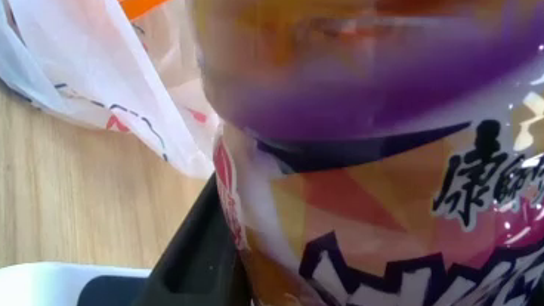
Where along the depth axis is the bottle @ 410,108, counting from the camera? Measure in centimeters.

I'd say 5.8 centimeters.

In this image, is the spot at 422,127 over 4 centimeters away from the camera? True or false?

true

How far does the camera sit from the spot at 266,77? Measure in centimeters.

Its depth is about 6.2 centimeters.

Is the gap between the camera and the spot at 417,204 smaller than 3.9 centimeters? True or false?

false

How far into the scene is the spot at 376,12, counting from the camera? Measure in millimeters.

About 54 millimeters from the camera.

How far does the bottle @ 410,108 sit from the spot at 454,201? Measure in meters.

About 0.016 meters.

